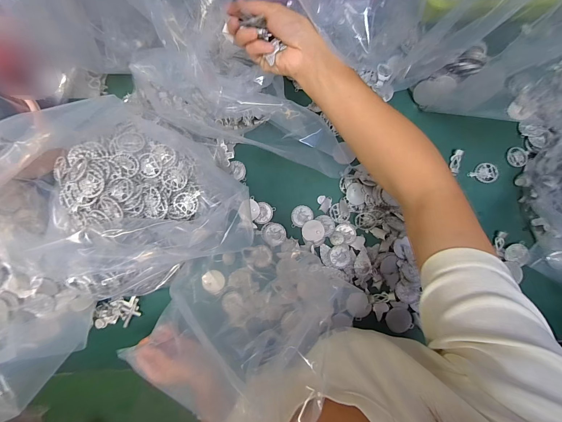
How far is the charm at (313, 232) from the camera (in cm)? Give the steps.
Opposite edges: (301, 231), (325, 231)
Real size ≈ 4.0 cm
Size in the image = 325 − 301 = 24 px
Focal length ≈ 270 px
Distance = focal length × real size / size in the image = 270 × 4.0 / 24 = 45.0 cm
